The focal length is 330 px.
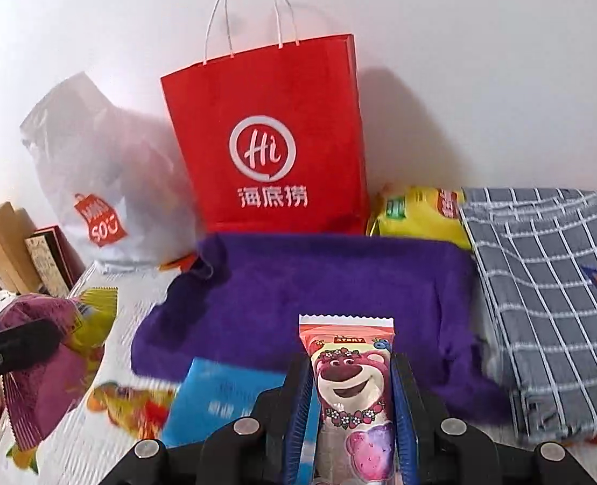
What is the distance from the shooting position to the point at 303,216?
42.3cm

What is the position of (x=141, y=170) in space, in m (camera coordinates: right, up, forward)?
(-0.222, 0.104, 0.423)

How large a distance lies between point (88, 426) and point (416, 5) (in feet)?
2.145

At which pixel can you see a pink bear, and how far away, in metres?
[351,381], 0.100 metres

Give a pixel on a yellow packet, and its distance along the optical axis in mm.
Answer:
(418,214), 413 mm

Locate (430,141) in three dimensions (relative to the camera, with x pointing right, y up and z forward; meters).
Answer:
(0.189, 0.154, 0.446)

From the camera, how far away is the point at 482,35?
0.336 m

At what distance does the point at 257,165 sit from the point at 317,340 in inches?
12.36

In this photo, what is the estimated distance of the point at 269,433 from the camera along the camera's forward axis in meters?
0.070

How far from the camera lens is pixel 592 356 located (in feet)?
0.704

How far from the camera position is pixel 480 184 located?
46.1 cm

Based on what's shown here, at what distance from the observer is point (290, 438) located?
0.228 feet

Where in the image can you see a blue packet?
(224, 398)

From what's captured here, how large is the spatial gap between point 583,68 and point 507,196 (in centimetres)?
25.5

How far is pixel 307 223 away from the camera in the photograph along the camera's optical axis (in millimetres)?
427

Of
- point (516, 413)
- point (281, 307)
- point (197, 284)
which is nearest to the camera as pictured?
point (516, 413)

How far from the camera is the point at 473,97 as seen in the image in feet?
1.284

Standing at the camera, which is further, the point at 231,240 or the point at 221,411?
the point at 231,240

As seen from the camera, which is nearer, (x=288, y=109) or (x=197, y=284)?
(x=288, y=109)

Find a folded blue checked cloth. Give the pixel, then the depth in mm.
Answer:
(568, 301), 271 mm

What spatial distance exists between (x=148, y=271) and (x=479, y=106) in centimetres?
55.7
